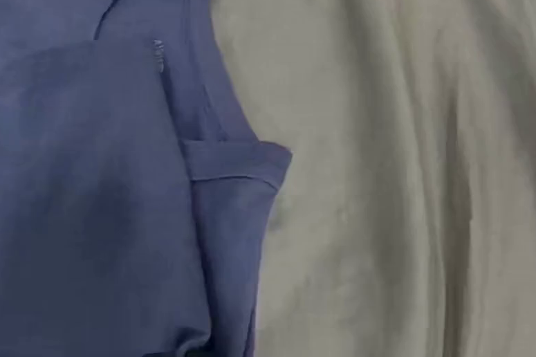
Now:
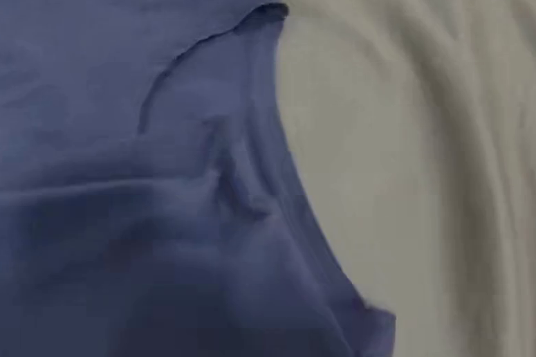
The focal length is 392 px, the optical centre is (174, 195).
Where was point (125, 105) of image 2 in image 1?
[82, 20]
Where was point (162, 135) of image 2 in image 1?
[109, 39]
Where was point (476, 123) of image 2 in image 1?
[388, 33]
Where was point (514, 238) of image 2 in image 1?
[420, 119]
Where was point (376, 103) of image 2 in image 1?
[295, 15]
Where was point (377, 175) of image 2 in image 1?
[290, 66]
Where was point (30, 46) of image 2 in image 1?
out of view
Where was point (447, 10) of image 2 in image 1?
out of view
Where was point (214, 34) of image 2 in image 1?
out of view
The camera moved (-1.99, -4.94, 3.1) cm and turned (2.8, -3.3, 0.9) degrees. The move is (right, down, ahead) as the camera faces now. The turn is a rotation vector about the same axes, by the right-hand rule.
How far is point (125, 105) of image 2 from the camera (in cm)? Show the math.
In image 1: (82, 20)
Lens distortion: too large to triangulate
Depth by eye ~ 20.2 cm
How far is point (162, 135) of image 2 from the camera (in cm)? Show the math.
In image 1: (109, 39)
Lens distortion: too large to triangulate
Depth by eye ~ 18.5 cm
